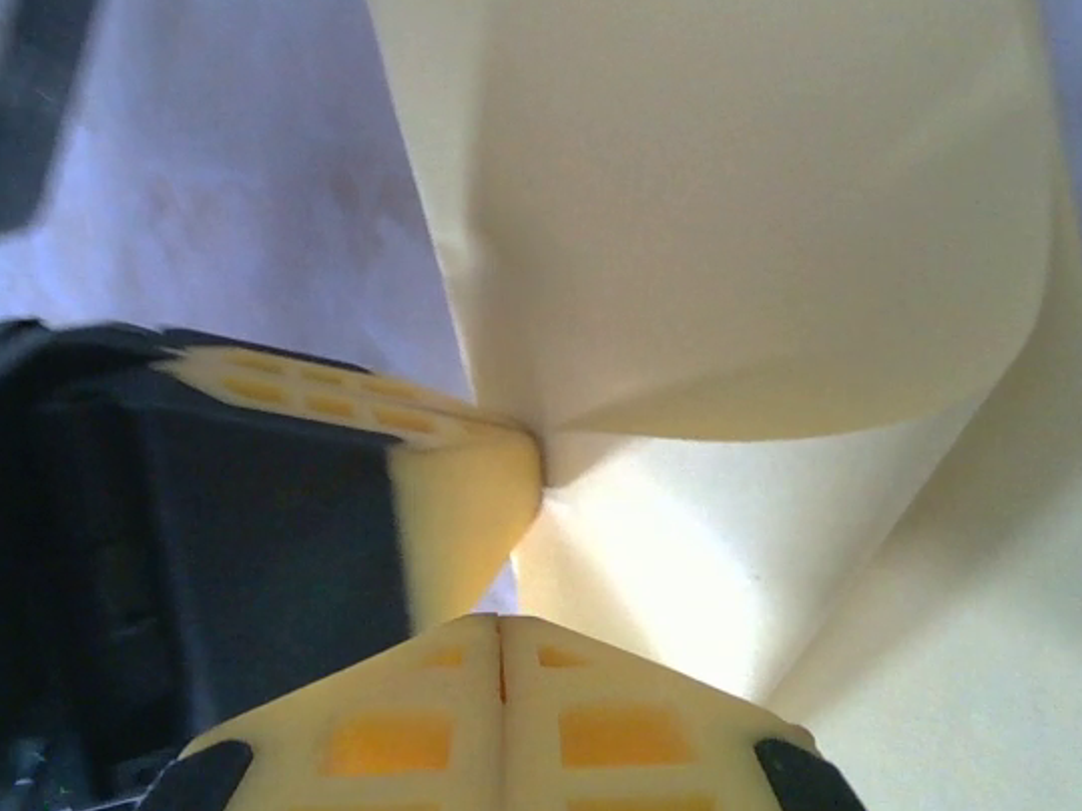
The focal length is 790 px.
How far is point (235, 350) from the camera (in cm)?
14.0
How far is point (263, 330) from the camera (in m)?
0.209
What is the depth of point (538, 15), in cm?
12.8
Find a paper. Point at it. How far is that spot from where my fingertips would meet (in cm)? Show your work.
Where the fingertips would meet: pixel (499, 658), depth ≈ 9.3 cm
Paper: pixel (727, 129), depth ≈ 11.0 cm
Forward = object depth − fingertip depth = 11.0 − 9.3 = 1.7 cm
Right of the fingertips ≈ 3.2 cm
Down from the fingertips ≈ -6.7 cm
Distance = √(forward² + right² + down²) = √(1.7² + 3.2² + (-6.7)²) = 7.6 cm
